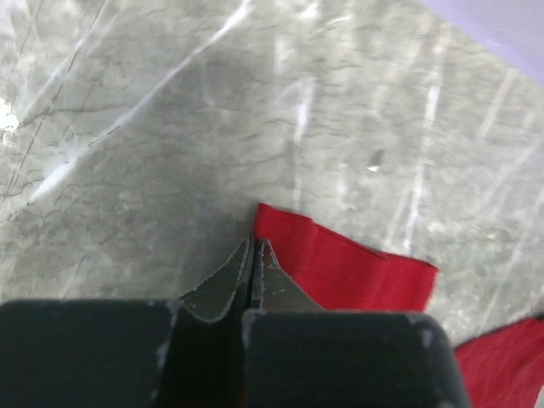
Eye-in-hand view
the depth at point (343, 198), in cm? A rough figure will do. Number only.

19

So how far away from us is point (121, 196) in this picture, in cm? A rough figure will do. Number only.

13

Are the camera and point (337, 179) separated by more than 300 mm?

No

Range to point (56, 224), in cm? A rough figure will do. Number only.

12

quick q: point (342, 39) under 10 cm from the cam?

No

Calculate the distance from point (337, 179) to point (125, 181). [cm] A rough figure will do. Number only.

11

